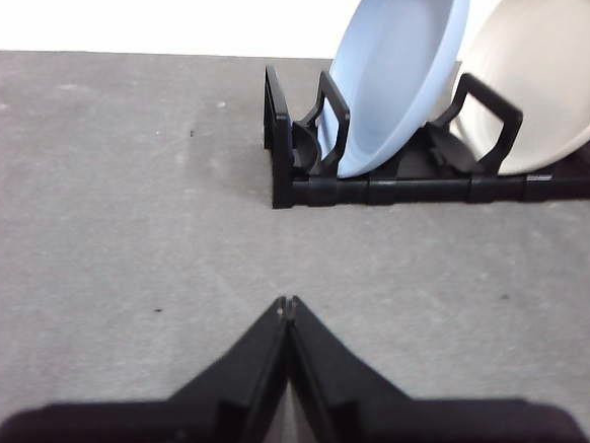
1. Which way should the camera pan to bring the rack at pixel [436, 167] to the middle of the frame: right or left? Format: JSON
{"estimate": "right"}
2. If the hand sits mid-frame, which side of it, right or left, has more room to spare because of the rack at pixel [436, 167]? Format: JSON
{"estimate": "left"}
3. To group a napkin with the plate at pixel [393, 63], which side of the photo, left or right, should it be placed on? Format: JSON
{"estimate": "right"}
